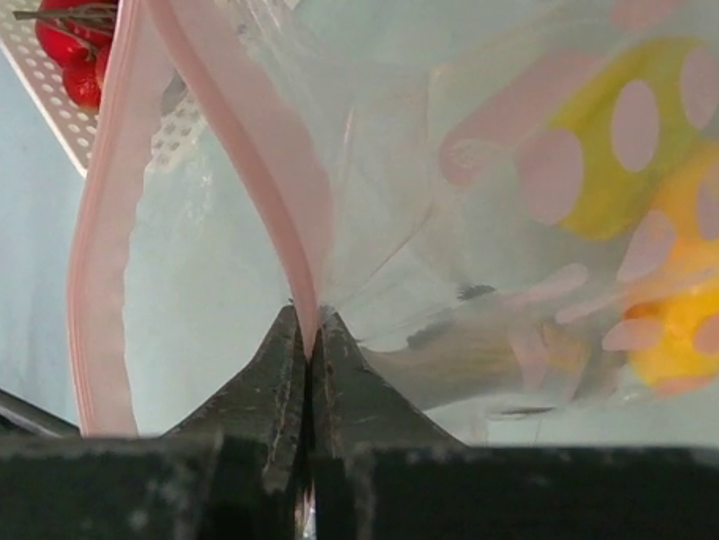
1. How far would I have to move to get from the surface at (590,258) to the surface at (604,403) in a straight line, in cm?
Approx. 8.6 cm
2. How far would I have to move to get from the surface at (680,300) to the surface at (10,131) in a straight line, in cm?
Approx. 58.9 cm
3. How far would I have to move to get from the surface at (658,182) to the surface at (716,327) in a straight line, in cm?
Approx. 7.7 cm
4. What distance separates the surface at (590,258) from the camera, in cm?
Approx. 33.4 cm
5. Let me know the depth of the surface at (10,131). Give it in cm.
Approx. 62.6 cm
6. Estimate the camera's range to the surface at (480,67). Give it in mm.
Approx. 390 mm
